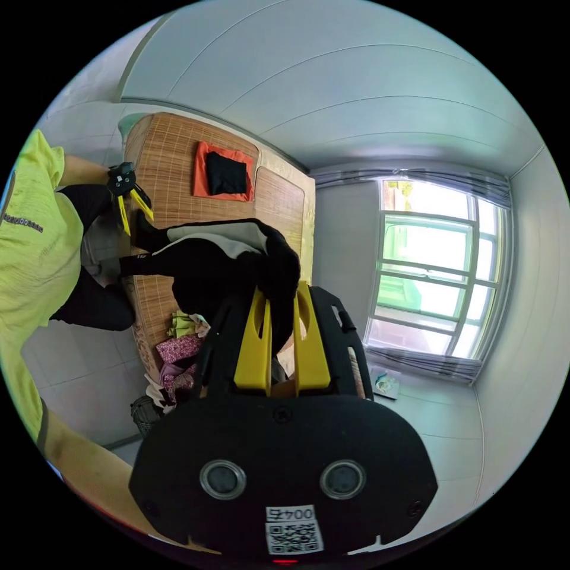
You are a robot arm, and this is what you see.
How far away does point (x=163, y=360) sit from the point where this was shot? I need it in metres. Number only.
0.723
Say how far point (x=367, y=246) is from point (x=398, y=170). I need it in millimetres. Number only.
1186
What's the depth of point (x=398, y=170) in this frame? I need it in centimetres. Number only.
156.2
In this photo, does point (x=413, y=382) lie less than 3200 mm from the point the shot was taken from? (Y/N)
Y
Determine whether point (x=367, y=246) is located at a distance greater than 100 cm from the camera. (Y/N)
Y
